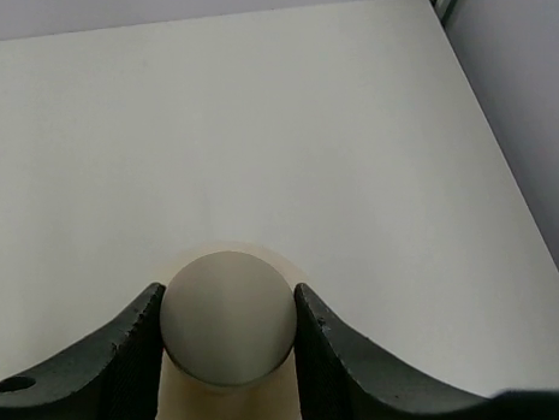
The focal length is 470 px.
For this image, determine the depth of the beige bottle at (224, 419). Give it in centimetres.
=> 13.5
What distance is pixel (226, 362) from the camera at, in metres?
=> 0.119
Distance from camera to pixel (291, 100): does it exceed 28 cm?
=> Yes
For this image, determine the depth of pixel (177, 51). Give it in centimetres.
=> 49.9
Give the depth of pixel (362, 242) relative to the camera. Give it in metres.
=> 0.413
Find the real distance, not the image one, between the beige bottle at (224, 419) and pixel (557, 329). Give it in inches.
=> 13.9
